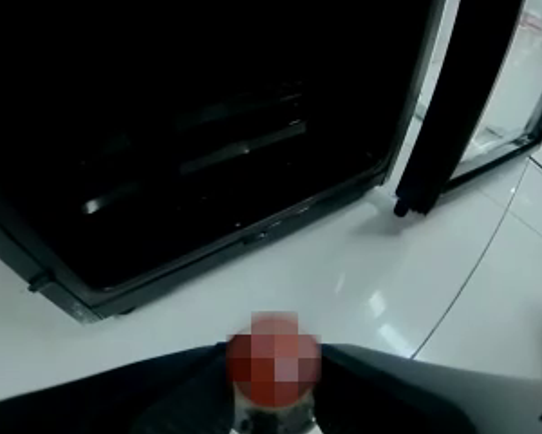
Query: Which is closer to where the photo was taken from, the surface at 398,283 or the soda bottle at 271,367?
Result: soda bottle at 271,367
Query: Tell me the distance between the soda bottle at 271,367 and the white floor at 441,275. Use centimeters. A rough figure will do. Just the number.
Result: 30
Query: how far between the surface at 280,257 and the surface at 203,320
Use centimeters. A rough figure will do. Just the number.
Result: 11
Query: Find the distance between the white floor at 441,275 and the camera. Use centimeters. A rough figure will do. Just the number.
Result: 30
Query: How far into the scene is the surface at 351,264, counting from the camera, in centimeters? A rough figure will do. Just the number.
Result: 31
